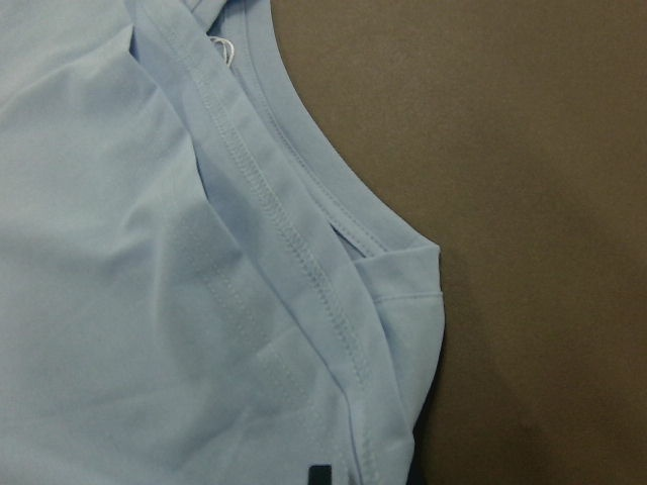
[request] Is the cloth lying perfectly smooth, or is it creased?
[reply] The cloth is creased, with several visible folds.
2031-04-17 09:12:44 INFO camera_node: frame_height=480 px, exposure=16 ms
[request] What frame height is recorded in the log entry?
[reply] 480 px
[request] Which is farther from the spot the photo was taken from, point 544,20 or point 20,108?
[reply] Point 20,108.
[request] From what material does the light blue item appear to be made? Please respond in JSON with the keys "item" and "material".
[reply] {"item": "light blue item", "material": "fabric"}
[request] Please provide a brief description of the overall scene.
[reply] A light blue fabric garment with stitched edges lies on a plain brown surface. The cloth fills the left side of the view, with several creases and folds, while the right side is empty. A small dark object is visible at the bottom edge of the image.
[request] From the camera's point of view, is point 321,269 or the point seen at 220,45 farther away?
[reply] Farther: the point seen at 220,45
